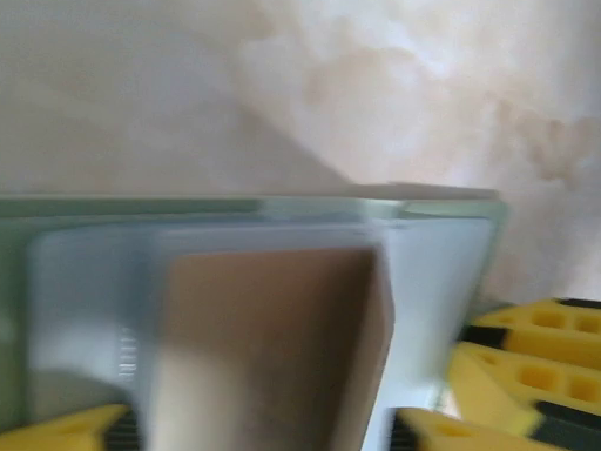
The left/right displacement of the orange-brown credit card at (264,372) relative to the tool tip is 0.1 centimeters right.
The distance from the camera to the orange-brown credit card at (264,372) comes out to 11.3 centimeters.
